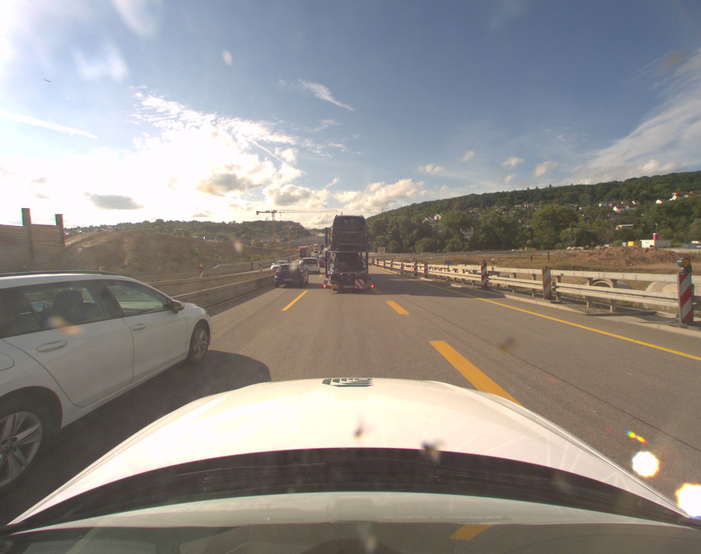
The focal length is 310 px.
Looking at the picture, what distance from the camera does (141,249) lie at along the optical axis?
3204cm

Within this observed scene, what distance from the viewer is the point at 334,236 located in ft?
49.4

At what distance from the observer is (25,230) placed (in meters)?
24.1

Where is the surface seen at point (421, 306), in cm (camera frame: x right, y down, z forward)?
(236, 95, 1036)

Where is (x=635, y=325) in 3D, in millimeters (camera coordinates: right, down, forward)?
(6554, 1082, 7303)

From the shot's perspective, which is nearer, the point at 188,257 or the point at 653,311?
the point at 653,311

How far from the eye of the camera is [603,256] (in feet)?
261

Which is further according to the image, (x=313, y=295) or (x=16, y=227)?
(x=16, y=227)

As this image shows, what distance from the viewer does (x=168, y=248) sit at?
37822mm

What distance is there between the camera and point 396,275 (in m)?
30.5

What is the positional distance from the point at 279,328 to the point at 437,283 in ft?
49.3

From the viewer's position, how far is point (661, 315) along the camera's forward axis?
347 inches

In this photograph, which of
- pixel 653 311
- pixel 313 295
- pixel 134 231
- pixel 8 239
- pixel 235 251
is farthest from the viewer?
pixel 235 251

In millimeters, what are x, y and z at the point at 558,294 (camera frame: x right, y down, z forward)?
(8817, 706, 13314)

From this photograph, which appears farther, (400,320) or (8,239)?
(8,239)

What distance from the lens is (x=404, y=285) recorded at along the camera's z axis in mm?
18909

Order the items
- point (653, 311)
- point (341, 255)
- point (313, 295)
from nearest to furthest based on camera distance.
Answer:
point (653, 311) < point (313, 295) < point (341, 255)

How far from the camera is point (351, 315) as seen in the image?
882 cm

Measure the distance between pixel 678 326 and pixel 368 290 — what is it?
34.6ft

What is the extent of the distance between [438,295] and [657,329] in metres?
7.35

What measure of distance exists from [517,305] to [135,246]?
3556cm

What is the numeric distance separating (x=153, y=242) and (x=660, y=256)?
96.5 metres

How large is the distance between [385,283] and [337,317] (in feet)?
40.0
